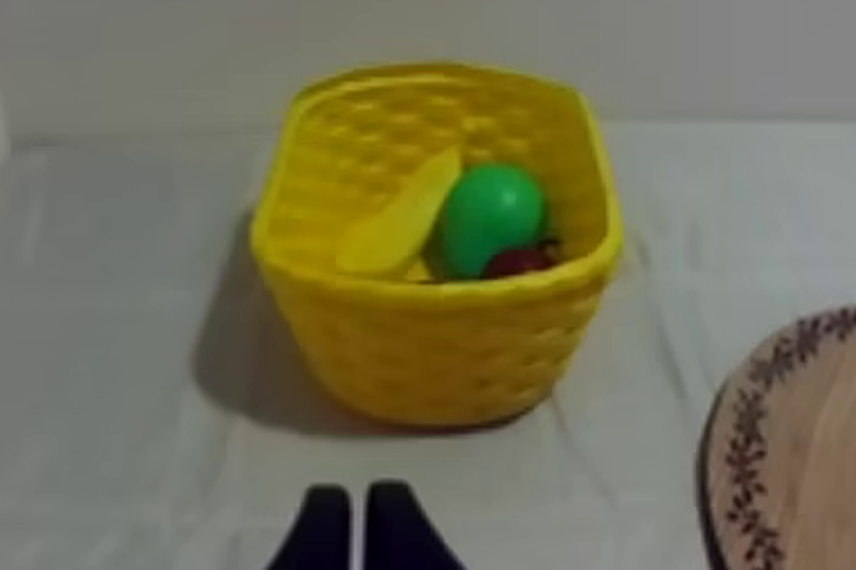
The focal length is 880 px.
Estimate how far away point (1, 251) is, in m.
0.644
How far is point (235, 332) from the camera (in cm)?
54.8
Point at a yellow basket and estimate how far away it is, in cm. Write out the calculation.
Location: (433, 352)
Opposite edges: (253, 244), (620, 244)
Apparent span = 620 - 253 = 367 px
Real span ≈ 18.0 cm
Depth = focal length × real span / apparent span = 880 × 18.0 / 367 = 43.2 cm
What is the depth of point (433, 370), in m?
0.432
